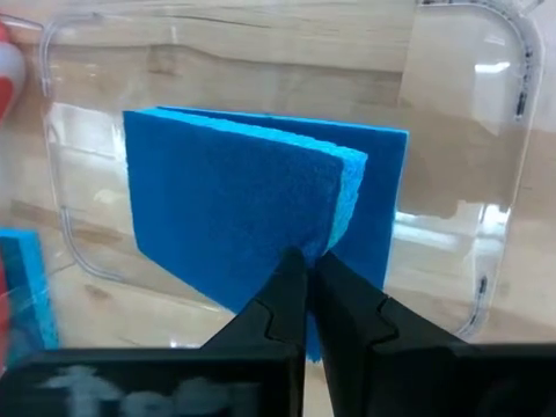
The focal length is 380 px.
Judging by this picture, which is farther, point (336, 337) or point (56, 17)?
point (56, 17)

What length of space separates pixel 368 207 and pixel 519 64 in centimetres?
7.2

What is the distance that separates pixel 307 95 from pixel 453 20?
0.060 metres

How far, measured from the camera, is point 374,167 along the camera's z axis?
141 mm

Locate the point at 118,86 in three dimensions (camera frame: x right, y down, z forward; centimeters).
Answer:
(-8.0, -6.1, 18.8)

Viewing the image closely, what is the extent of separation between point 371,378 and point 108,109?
185 millimetres

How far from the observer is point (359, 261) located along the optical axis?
0.456 ft

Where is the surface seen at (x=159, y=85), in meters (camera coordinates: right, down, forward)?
(-0.057, -0.059, 0.179)

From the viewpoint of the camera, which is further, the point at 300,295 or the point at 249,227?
the point at 249,227

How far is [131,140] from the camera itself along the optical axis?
0.156 m

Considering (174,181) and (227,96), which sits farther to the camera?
(227,96)

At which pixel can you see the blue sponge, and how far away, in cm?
(260,219), 12.0 cm

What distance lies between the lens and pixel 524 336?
0.155m

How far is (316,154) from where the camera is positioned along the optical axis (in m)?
0.103

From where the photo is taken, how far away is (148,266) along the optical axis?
21.5cm

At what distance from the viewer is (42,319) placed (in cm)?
25.1

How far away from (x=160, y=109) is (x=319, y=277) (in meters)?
0.113

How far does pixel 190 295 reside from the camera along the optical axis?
8.30 inches
